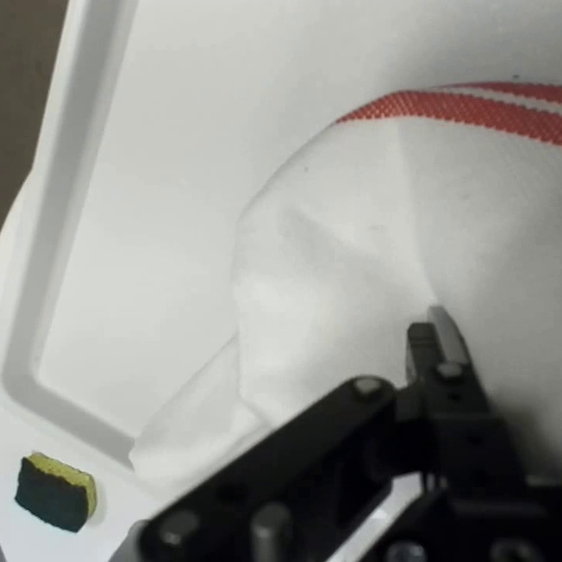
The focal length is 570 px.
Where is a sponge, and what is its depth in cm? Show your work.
Position in the image: (56, 492)
Opposite edges: (18, 476), (95, 510)
Size in pixels = √((95 - 18)² + (510 - 476)²) = 84 px
Physical size ≈ 7.3 cm
Depth = focal length × physical size / size in pixels = 570 × 7.3 / 84 = 49.5 cm
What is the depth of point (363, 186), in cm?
17.0
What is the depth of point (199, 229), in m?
0.374
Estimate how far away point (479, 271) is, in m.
0.142
